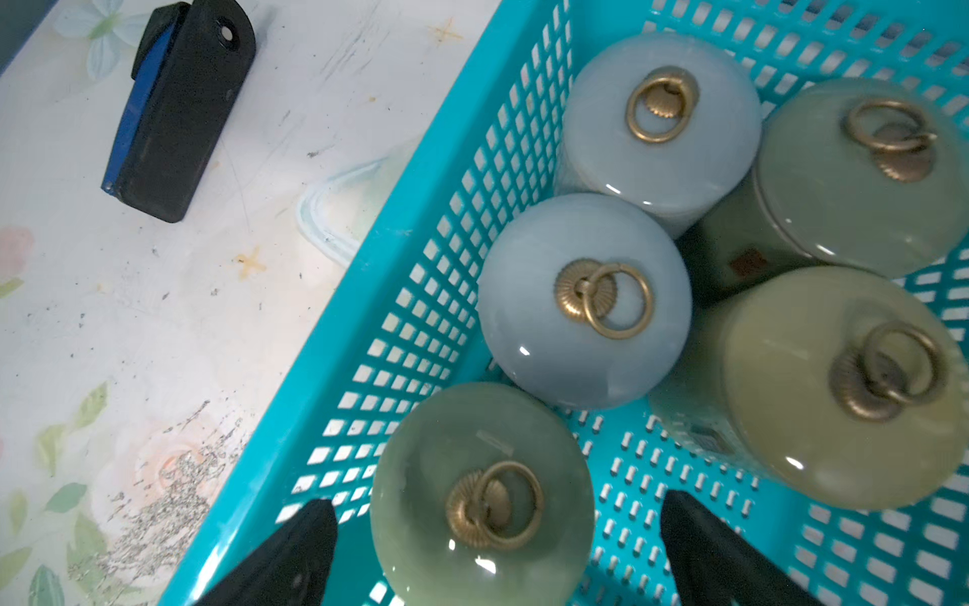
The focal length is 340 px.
[request] Compared with the right side of the image, does the left side show more or less of the green canister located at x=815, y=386?
[reply] less
[request] Is the gripper's left side, from the camera's view, the side facing the green canister?
[reply] no
